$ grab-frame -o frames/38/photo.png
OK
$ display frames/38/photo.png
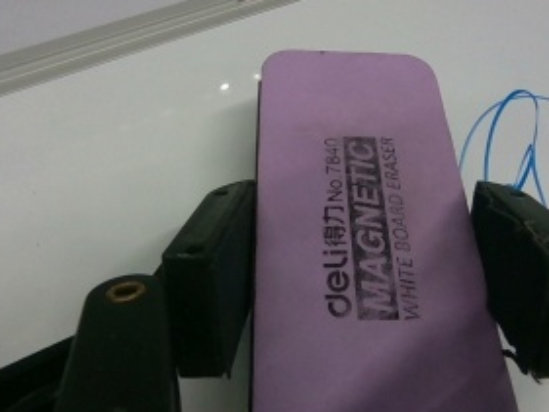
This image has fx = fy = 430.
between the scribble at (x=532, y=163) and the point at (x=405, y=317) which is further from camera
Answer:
The scribble at (x=532, y=163)
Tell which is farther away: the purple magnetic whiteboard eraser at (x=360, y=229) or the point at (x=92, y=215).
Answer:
The point at (x=92, y=215)
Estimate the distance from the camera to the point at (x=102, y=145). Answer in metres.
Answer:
0.142 m
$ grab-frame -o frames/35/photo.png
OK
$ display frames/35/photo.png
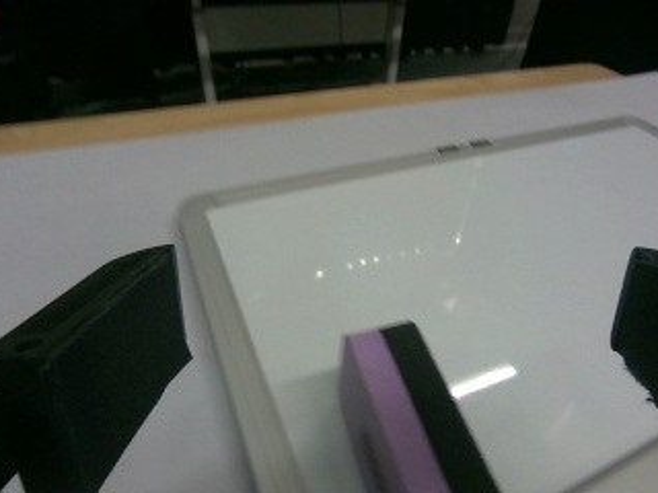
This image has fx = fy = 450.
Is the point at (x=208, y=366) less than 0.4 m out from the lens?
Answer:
Yes
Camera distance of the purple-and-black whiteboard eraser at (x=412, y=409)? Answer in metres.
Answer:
0.145 m
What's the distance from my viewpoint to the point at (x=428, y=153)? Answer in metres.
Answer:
0.367 m
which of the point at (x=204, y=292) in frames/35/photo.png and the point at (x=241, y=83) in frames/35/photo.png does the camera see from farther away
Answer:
The point at (x=241, y=83) in frames/35/photo.png
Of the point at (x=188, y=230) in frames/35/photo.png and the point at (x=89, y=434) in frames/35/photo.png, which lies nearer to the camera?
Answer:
The point at (x=89, y=434) in frames/35/photo.png
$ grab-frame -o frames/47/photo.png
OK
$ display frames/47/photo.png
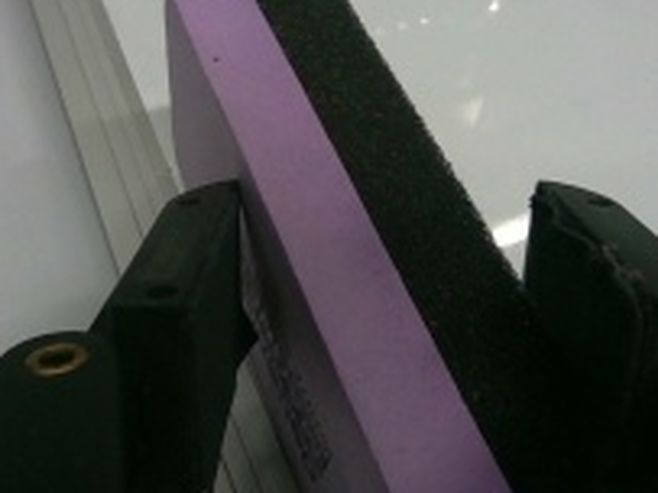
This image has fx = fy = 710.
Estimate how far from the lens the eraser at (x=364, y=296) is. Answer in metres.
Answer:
0.079 m
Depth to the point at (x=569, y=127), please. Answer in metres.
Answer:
0.177 m
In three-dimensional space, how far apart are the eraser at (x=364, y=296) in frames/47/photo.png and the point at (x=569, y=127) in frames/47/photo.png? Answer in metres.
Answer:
0.118 m
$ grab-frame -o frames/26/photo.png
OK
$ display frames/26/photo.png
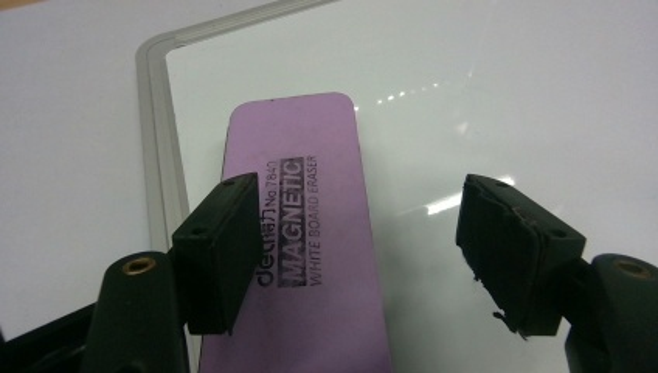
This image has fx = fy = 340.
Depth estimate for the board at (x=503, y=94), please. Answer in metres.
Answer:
0.170 m
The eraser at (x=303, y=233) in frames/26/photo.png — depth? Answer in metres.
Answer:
0.093 m
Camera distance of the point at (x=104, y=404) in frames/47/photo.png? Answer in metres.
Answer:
0.063 m
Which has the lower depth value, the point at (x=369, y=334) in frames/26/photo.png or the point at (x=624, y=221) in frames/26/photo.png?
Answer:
The point at (x=369, y=334) in frames/26/photo.png
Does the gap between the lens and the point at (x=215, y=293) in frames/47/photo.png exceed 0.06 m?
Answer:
Yes
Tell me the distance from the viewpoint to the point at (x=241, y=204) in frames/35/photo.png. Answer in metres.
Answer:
0.308 m
